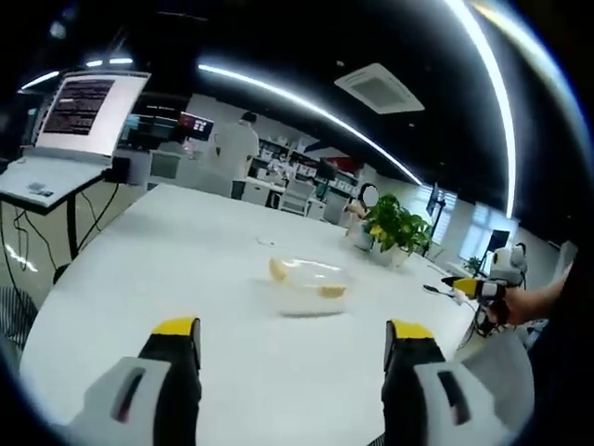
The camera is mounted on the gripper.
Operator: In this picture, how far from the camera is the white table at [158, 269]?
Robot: The depth is 30.2 cm.
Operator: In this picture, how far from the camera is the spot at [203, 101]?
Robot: The depth is 417.8 cm.
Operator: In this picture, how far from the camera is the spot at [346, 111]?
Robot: The depth is 329.3 cm.
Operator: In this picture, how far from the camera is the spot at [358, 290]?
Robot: The depth is 52.8 cm.
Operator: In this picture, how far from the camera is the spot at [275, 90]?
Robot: The depth is 314.5 cm.
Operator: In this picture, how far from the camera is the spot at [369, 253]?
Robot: The depth is 102.3 cm.
